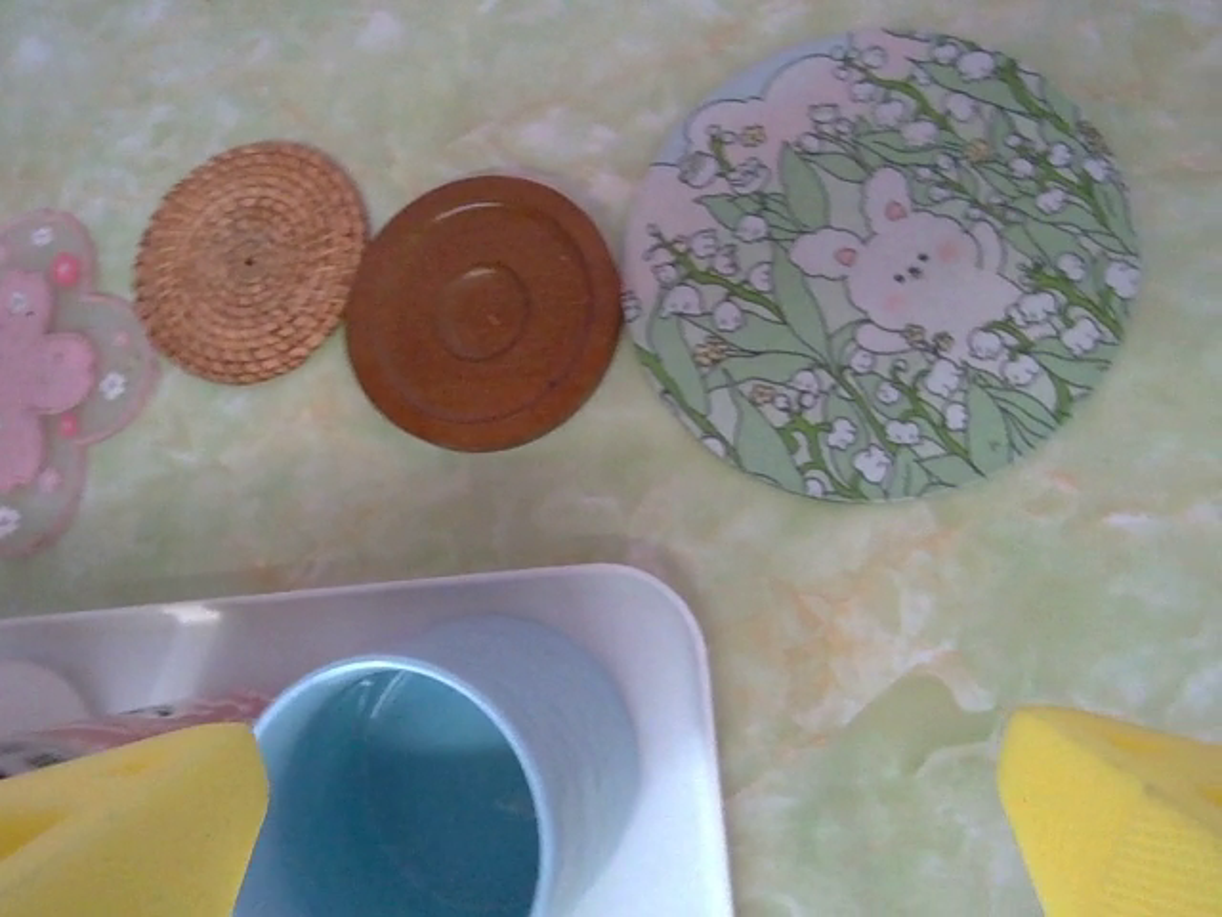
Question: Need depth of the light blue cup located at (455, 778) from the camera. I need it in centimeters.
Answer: 25.8 centimeters.

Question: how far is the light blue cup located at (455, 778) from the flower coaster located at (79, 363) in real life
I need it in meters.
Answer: 0.244 meters.

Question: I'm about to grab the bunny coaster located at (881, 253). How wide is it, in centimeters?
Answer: 17.9 centimeters.

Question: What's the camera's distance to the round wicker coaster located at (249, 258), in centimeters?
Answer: 31.2 centimeters.

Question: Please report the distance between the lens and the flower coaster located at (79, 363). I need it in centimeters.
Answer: 32.2 centimeters.

